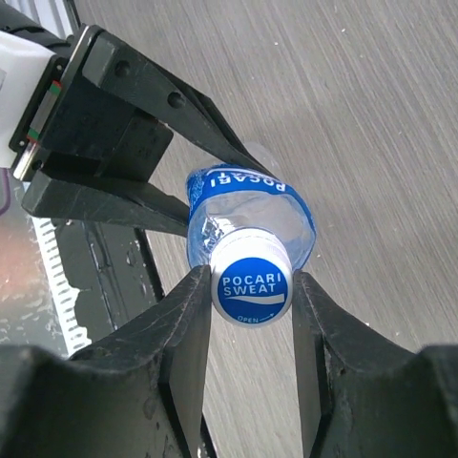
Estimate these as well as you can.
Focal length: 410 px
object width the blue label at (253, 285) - 23 mm
